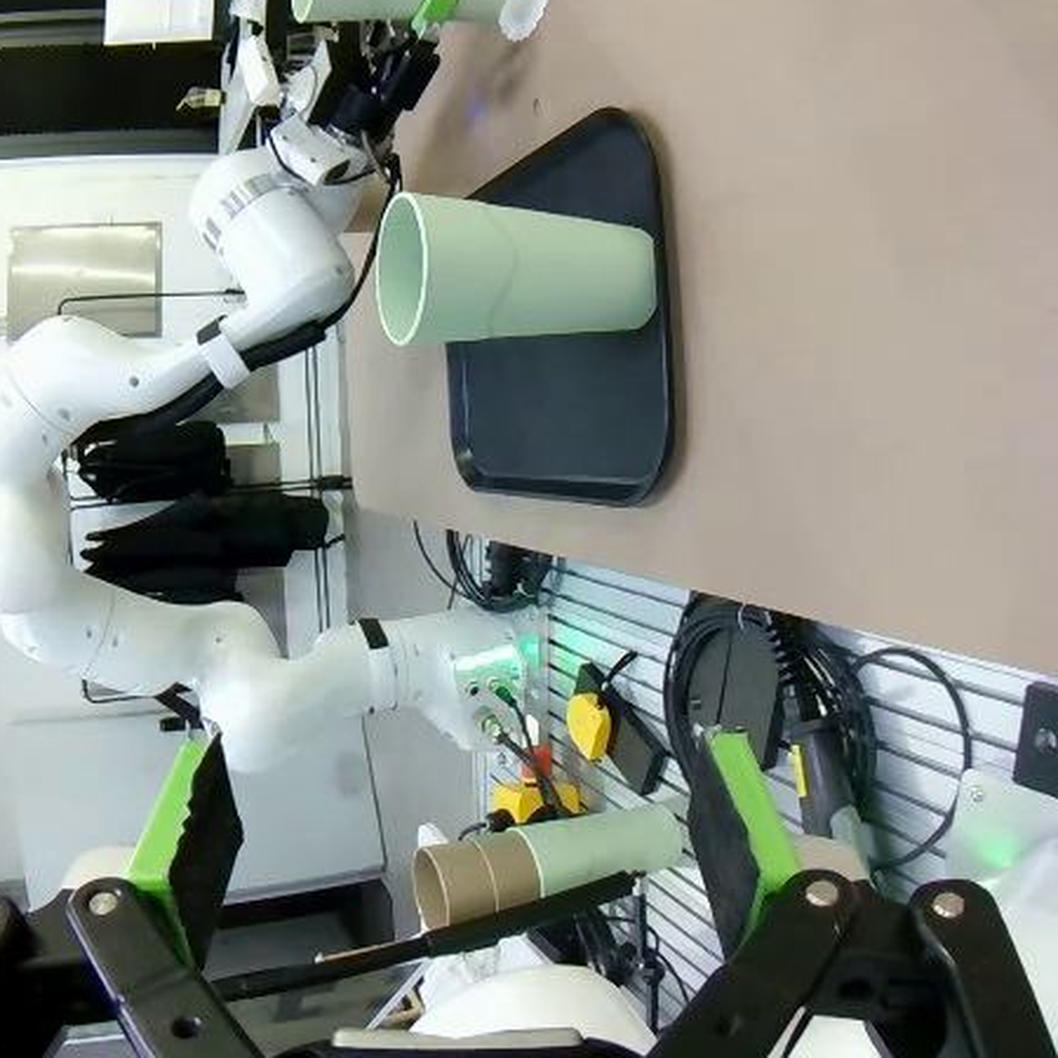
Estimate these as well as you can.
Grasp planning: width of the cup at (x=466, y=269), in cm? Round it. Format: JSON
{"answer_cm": 7}
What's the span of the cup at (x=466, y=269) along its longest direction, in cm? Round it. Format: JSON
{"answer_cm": 17}
